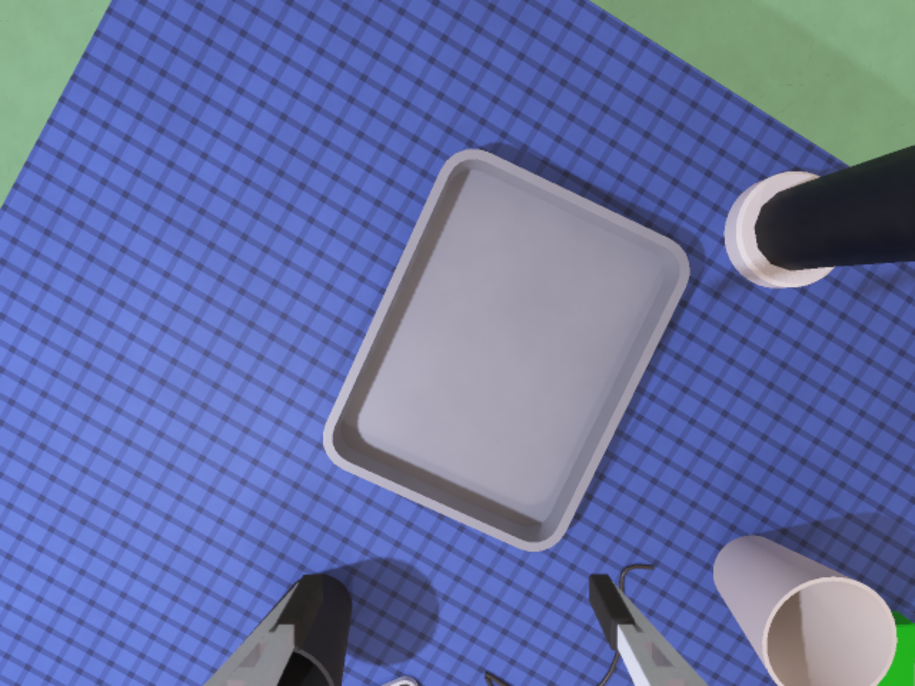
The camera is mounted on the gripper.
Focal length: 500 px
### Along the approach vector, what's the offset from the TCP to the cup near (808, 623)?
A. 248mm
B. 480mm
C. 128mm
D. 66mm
A

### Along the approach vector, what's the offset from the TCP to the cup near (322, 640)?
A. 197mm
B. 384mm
A

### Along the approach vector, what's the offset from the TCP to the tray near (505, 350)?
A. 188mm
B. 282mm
B

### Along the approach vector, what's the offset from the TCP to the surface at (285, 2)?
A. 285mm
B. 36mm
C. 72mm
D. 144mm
A

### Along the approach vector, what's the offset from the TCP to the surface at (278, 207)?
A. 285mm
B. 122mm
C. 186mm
A

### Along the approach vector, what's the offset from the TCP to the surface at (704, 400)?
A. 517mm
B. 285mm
B

